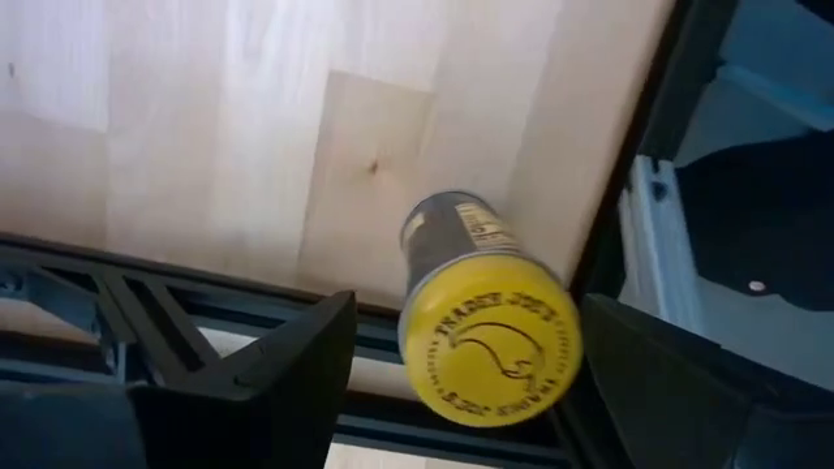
Q1. Determine how far the end effector tips are from the yellow lid at 493,343. Answer in a sentence.
A1. I estimate 1.1cm.

